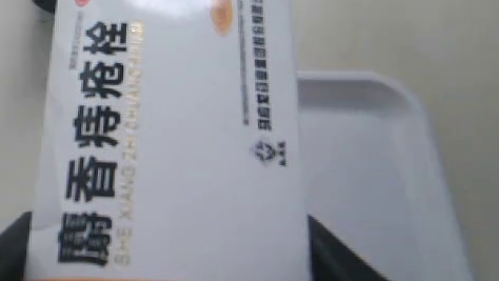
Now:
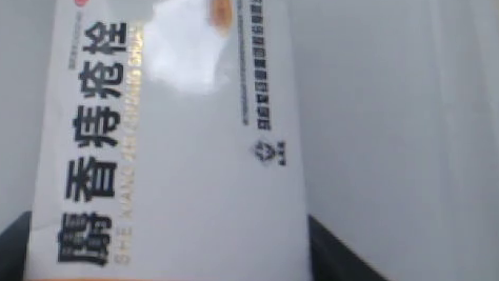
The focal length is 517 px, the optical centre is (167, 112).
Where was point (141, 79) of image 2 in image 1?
moved
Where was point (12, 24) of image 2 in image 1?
hidden
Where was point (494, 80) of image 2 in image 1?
[448, 185]
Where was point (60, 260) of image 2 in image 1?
moved
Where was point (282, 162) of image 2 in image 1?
moved
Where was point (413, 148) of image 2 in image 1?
[409, 235]
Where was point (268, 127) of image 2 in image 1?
moved
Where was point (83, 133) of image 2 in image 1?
moved
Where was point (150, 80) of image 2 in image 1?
moved
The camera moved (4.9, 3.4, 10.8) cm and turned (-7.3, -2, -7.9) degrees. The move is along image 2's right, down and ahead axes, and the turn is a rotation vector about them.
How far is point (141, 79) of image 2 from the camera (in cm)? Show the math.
Same point in image 1: it moved, so can't triangulate
Estimated depth ≈ 10.5 cm
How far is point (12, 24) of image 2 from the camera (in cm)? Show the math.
Same point in image 1: hidden, so can't triangulate
Estimated depth ≈ 15.8 cm
